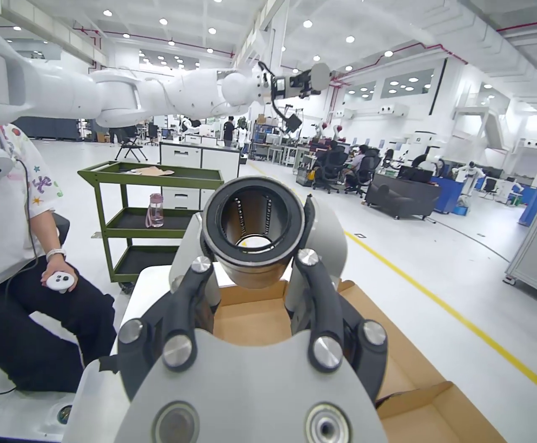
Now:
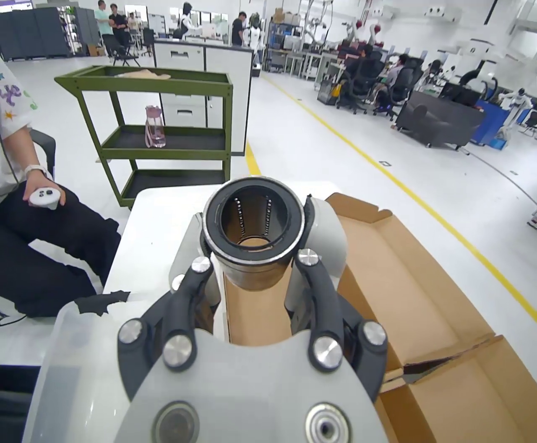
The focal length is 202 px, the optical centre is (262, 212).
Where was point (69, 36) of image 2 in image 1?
[81, 124]
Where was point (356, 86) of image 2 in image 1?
[327, 172]
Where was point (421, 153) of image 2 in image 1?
[392, 225]
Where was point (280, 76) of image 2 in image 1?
[264, 163]
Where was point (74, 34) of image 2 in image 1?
[85, 123]
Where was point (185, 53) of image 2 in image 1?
[186, 152]
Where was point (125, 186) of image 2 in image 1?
[118, 262]
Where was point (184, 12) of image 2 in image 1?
[185, 117]
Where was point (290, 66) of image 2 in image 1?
[272, 156]
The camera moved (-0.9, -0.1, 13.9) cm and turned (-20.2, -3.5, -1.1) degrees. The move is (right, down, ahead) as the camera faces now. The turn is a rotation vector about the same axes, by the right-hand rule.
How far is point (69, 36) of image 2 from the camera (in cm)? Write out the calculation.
In image 1: (81, 124)
Lens distortion: too large to triangulate
Estimated depth ≈ 427.1 cm
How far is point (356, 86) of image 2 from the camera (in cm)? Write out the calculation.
In image 1: (327, 172)
Lens distortion: too large to triangulate
Estimated depth ≈ 325.1 cm
